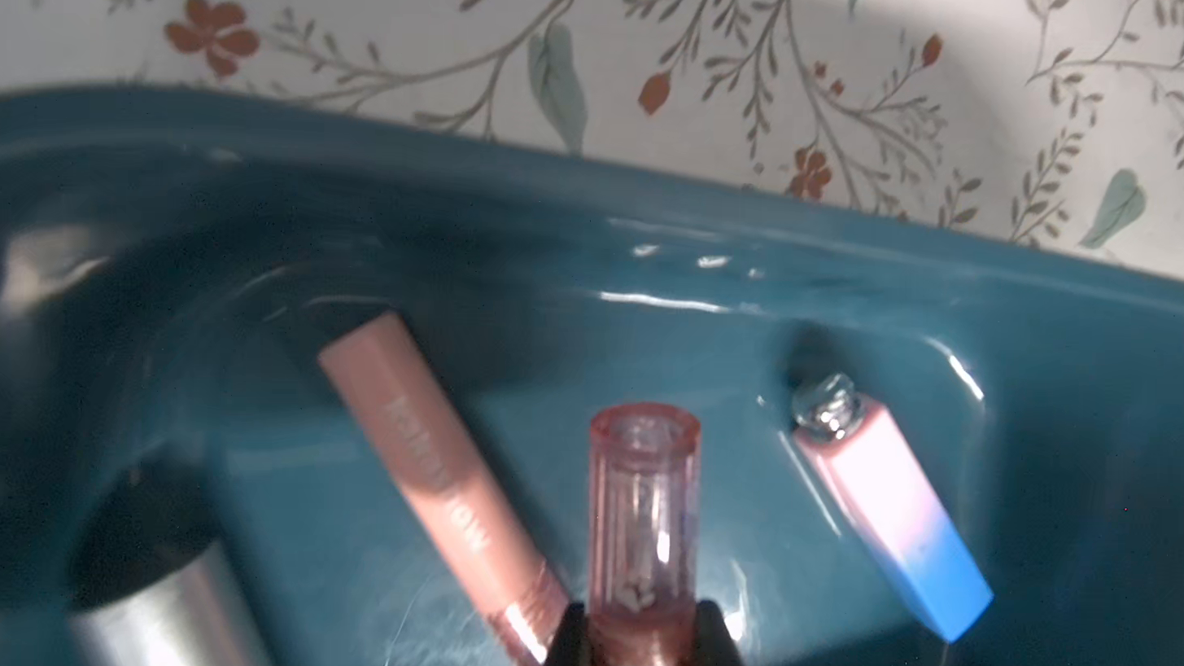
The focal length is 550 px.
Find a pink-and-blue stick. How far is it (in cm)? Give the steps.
Location: (891, 516)
Edge pixels: (813, 384), (973, 622)
Size in the image = sqrt((973 - 813)^2 + (622 - 384)^2) = 287 px
Real size ≈ 7.7 cm
Depth = focal length * real size / size in the image = 550 * 7.7 / 287 = 14.8 cm
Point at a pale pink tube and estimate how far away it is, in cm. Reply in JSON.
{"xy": [438, 484], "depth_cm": 11.2}
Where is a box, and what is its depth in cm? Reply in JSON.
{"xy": [1123, 440], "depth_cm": 12.7}
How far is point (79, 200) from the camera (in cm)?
6.8
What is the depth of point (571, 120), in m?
0.13
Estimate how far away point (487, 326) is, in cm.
12.4
